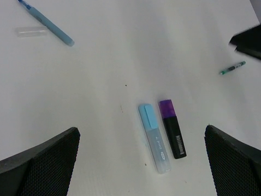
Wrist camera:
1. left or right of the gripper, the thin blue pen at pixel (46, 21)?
Left for the thin blue pen at pixel (46, 21).
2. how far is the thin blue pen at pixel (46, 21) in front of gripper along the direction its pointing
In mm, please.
The thin blue pen at pixel (46, 21): 234mm.
